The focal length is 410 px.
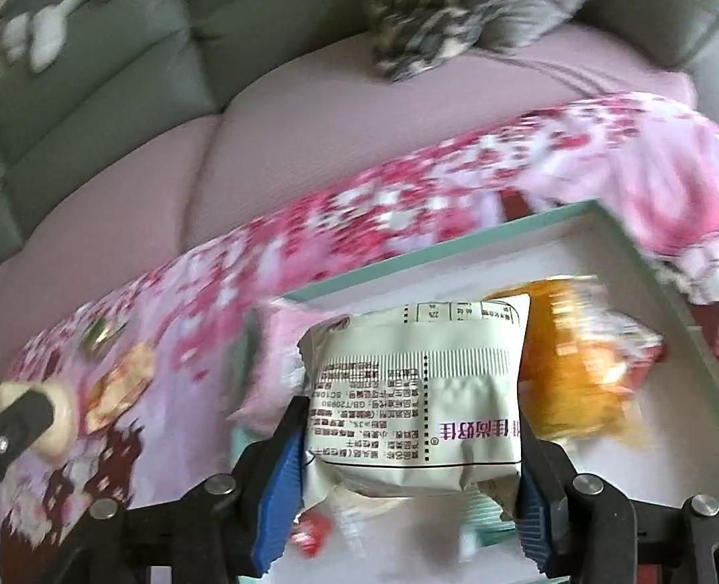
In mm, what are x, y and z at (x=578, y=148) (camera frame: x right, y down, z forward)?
(209, -142, 343)

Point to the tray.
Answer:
[687, 319]

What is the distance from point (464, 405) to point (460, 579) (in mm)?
160

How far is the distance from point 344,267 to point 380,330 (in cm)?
24.8

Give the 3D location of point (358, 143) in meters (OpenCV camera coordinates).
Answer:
(-0.003, -0.177, 0.472)

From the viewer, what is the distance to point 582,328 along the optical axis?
16.9 cm

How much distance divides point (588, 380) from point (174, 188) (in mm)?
702

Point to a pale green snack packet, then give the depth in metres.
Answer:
(417, 394), 0.094 metres

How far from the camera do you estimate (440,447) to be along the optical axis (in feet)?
0.286

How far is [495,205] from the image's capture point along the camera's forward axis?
1.107 ft

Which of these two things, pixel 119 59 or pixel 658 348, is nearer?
pixel 658 348

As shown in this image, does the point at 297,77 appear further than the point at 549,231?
Yes

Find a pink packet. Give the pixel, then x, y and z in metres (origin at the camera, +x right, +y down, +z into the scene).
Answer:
(284,354), at (-0.049, 0.041, 0.267)

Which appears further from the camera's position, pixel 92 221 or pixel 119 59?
pixel 119 59

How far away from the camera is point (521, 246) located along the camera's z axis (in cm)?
29.3

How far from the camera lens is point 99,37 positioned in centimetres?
75.6

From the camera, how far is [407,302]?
1.001 ft

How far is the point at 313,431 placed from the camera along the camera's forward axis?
0.317 ft

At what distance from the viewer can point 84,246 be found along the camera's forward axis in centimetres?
64.4

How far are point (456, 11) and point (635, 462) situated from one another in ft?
1.781

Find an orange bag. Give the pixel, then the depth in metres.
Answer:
[572, 360], 0.165 metres
